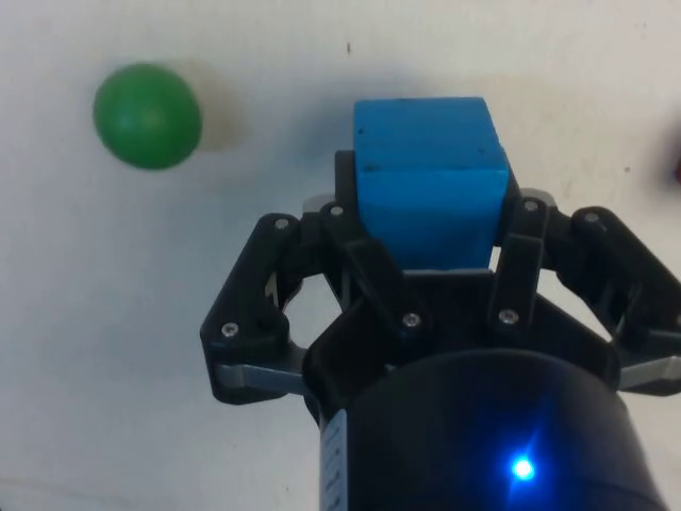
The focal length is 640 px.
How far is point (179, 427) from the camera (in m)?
0.464
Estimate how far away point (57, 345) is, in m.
0.404
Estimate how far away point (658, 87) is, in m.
0.298
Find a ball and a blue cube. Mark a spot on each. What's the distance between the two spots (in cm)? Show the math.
Ball: at (147, 115), depth ≈ 25.7 cm
Blue cube: at (429, 176), depth ≈ 18.1 cm
Difference in the image plane ≈ 10.7 cm
Depth difference = 25.7 − 18.1 = 7.6 cm
Straight-line distance = √(difference in the image plane² + depth difference²) = √(10.7² + 7.6²) = 13.1 cm
